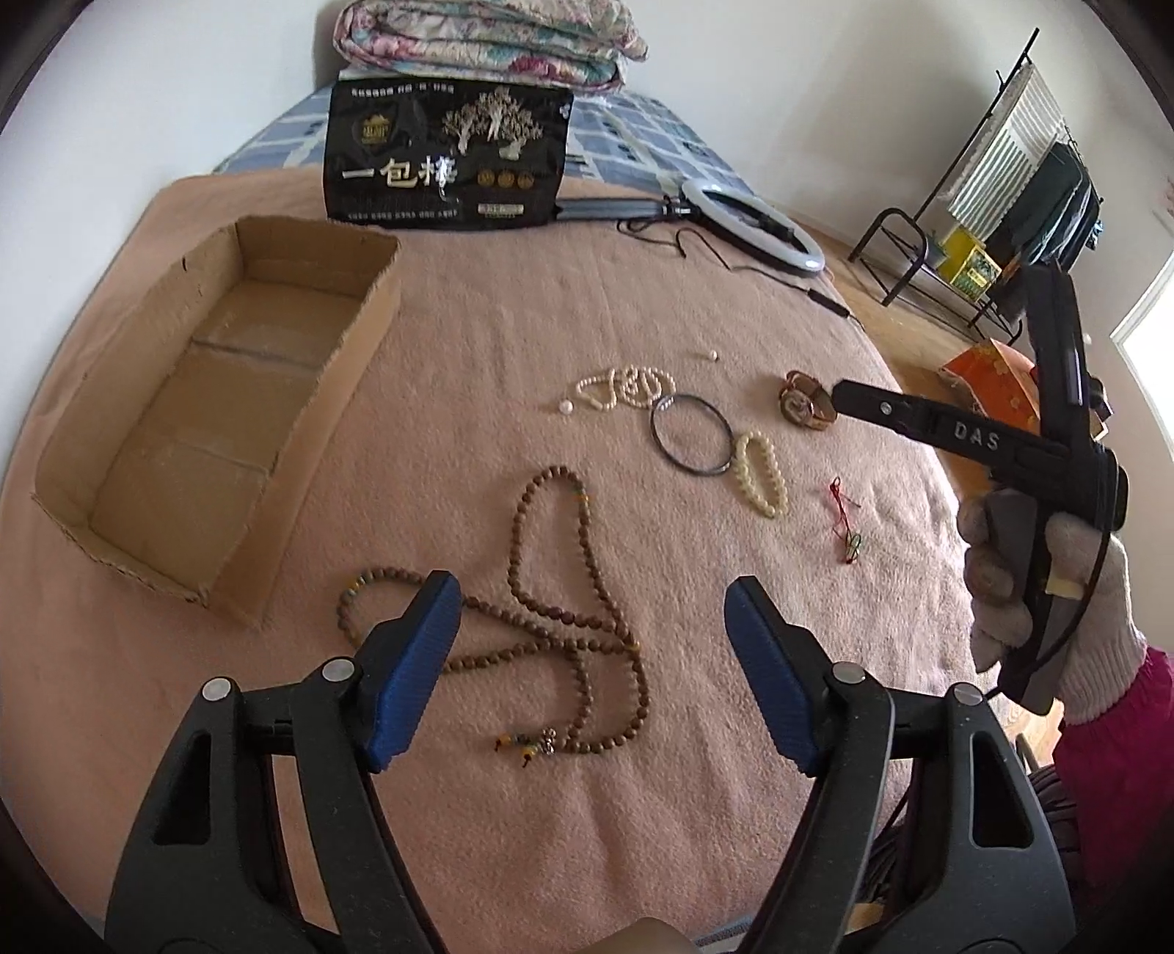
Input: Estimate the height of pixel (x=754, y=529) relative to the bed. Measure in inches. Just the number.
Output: 0.0
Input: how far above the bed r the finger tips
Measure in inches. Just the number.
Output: 4.4
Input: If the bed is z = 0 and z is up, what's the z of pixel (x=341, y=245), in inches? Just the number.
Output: 2.0
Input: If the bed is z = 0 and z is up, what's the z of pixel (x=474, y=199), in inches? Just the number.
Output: 1.1
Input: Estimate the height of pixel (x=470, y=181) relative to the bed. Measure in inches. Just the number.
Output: 1.8
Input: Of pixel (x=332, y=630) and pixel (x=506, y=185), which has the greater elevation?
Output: pixel (x=506, y=185)
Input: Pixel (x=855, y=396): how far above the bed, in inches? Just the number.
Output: 5.0
